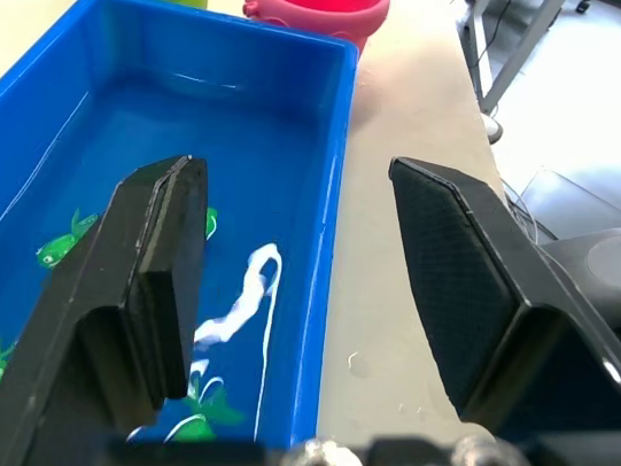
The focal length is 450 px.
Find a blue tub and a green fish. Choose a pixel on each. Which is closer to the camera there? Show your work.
Blue tub: pixel (132, 83), depth ≈ 33.8 cm
Green fish: pixel (51, 253), depth ≈ 23.2 cm
Compare the depths: 23.2 < 33.8
Answer: green fish
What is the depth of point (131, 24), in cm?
30.5
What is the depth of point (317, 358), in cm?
16.8
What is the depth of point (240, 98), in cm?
33.4
